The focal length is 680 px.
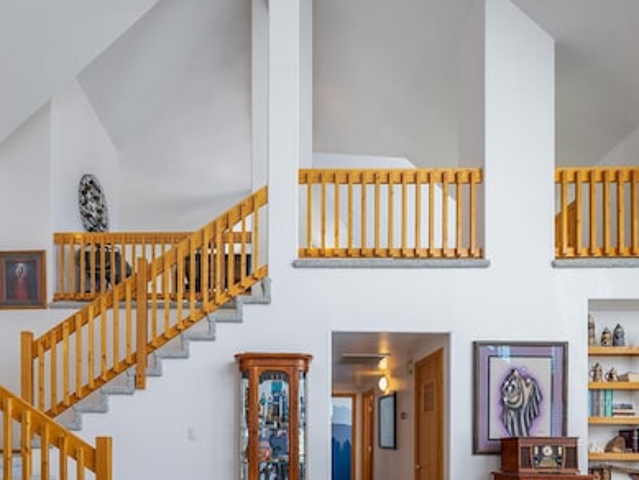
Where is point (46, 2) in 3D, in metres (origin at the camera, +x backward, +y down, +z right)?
(-5.57, -1.95, -2.24)

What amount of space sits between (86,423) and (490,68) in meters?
4.54

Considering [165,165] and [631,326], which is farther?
[165,165]

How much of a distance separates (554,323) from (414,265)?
49.2 inches

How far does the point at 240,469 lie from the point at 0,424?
2.96 metres

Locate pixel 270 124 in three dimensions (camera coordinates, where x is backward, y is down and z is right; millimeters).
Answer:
(-5918, -998, -431)

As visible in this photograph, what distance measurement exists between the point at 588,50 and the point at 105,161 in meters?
6.14

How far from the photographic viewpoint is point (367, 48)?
8822 millimetres

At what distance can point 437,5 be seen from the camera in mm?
7050

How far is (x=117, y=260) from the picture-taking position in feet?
25.0

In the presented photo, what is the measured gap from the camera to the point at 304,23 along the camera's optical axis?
7.89 metres

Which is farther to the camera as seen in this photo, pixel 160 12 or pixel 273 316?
pixel 160 12

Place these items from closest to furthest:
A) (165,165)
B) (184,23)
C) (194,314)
(194,314), (184,23), (165,165)

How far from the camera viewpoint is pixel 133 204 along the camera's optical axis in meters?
10.2

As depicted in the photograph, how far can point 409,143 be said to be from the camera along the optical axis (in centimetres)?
1035

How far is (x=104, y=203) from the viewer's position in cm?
907

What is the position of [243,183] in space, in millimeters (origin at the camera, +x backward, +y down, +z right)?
(-10652, -882, -1191)

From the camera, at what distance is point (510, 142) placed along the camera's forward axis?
5.93 meters

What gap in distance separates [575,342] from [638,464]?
1.33m

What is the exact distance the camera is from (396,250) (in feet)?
19.0

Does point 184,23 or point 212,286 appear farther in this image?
point 184,23

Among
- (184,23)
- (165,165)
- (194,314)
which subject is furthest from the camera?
(165,165)

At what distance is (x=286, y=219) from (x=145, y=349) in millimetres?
1604
